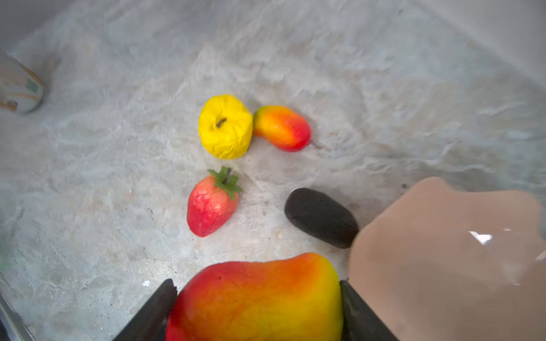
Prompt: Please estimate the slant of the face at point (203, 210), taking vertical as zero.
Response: ~61 degrees

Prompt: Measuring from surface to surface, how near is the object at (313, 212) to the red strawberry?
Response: ~56 mm

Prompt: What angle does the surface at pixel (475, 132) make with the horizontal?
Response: ~0 degrees

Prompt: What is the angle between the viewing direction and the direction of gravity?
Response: ~14 degrees

